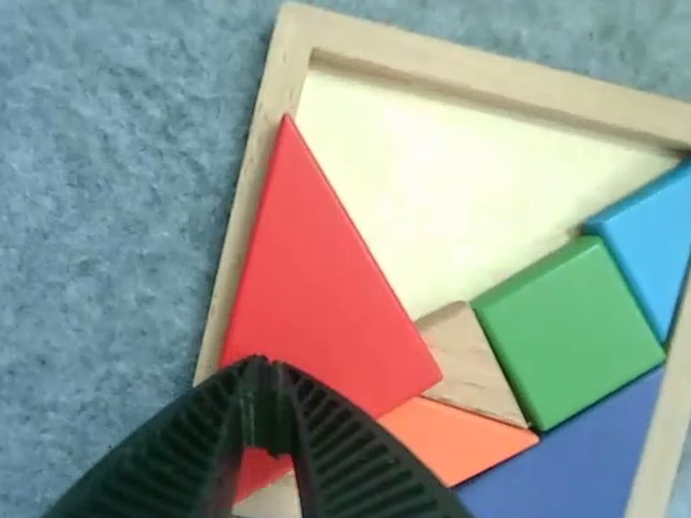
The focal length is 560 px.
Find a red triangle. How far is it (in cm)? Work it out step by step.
Pixel: (310, 268)
Endpoints: (229, 328), (366, 247)
Size in pixels = sqrt((366 - 229)^2 + (328 - 247)^2) = 159 px
True size ≈ 3.7 cm
Distance = focal length * true size / size in pixels = 560 * 3.7 / 159 = 13.0 cm
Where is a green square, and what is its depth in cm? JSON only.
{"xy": [566, 332], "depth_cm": 14.0}
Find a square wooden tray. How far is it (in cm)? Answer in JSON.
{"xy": [455, 74], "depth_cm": 13.7}
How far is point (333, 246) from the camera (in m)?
0.13
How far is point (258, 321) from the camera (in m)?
0.13
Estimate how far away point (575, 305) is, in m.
0.14
